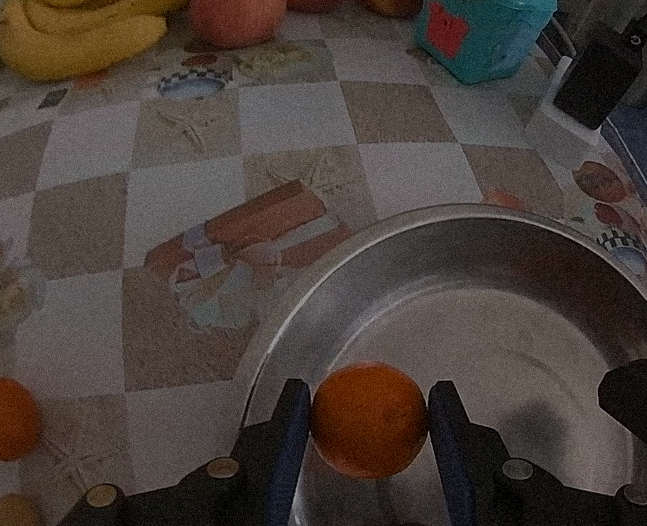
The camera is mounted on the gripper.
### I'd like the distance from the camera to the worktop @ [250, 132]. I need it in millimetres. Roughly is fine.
Approximately 236 millimeters.

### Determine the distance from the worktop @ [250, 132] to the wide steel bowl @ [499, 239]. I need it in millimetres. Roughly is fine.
They're about 153 millimeters apart.

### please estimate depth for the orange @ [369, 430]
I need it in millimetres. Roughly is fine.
Maybe 105 millimeters.

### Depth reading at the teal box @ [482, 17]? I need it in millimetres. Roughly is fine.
The teal box @ [482, 17] sits about 230 millimeters away.

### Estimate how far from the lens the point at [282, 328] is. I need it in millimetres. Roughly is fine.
The point at [282, 328] sits about 150 millimeters away.

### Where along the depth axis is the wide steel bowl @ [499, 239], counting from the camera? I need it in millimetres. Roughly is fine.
Roughly 187 millimeters.

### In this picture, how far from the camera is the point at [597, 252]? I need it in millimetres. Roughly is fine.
It's 179 millimeters away.

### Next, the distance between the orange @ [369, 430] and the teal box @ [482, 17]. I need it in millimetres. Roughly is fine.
Roughly 265 millimeters.

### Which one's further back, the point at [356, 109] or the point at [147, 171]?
The farther one is the point at [356, 109].

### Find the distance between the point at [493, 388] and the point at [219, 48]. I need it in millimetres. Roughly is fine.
Straight line: 294 millimeters.

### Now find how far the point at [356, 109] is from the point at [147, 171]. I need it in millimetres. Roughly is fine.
Roughly 134 millimeters in a straight line.

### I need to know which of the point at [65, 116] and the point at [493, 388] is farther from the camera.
The point at [65, 116] is the farther one.

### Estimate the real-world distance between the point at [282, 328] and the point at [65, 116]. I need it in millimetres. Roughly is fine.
That's roughly 227 millimeters.

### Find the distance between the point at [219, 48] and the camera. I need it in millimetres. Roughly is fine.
I'd say 280 millimeters.

